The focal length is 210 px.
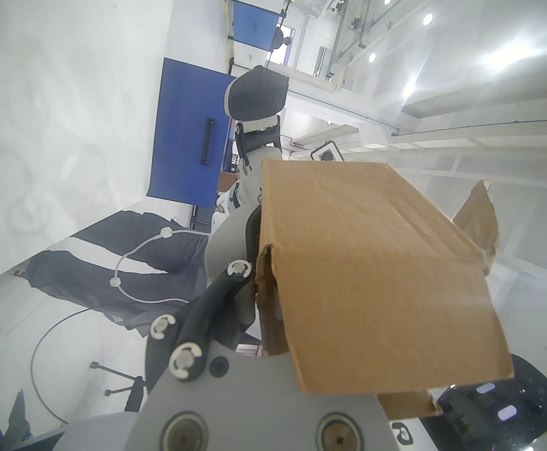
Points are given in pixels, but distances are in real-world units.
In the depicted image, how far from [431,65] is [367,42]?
6.467 feet

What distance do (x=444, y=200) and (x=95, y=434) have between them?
6391 mm

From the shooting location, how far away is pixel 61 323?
3.911ft

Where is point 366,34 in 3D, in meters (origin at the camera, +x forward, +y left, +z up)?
(4.930, -2.600, 4.930)

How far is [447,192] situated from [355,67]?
4427 mm

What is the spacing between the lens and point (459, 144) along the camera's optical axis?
14.224ft

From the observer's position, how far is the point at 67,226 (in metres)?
0.281

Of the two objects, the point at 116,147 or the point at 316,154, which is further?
the point at 116,147

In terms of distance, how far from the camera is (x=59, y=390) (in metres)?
1.172

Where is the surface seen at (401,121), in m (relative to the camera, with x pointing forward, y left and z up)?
(5.615, -3.853, 2.962)

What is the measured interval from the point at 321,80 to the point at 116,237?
6.733m

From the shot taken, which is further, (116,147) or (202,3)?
(202,3)

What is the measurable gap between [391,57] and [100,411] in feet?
26.437

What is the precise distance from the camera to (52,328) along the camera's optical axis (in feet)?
3.608

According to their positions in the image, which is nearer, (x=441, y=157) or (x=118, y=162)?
(x=118, y=162)

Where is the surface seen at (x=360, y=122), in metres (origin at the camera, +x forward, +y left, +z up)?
(6.039, -2.859, 3.099)

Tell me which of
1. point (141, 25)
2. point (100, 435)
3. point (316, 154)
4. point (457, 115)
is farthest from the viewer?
point (457, 115)

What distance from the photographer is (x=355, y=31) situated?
5.074 metres

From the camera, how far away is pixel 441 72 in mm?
3902

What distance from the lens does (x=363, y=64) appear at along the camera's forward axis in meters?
5.623

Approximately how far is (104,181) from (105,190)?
0.016 m

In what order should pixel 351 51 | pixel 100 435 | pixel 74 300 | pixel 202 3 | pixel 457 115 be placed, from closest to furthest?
pixel 100 435, pixel 74 300, pixel 202 3, pixel 457 115, pixel 351 51

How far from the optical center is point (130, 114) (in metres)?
0.389
